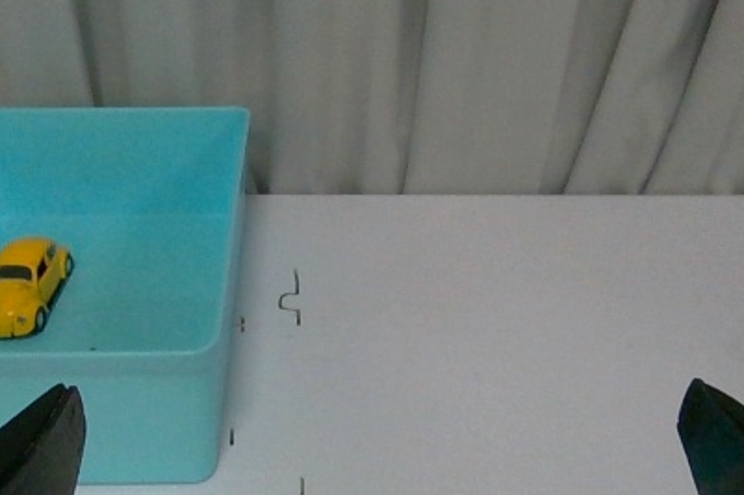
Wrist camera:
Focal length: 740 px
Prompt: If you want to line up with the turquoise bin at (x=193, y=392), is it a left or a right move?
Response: Hmm, left.

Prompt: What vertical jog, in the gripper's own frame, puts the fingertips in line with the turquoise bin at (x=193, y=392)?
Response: Shift 6.8 in down.

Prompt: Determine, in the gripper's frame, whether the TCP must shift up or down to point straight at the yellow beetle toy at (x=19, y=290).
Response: Go down.

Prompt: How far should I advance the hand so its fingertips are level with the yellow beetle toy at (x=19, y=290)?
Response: About 13.2 in along the axis.

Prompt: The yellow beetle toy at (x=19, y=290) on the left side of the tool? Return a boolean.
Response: True

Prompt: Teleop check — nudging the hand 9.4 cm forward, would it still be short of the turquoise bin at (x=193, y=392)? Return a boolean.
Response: True

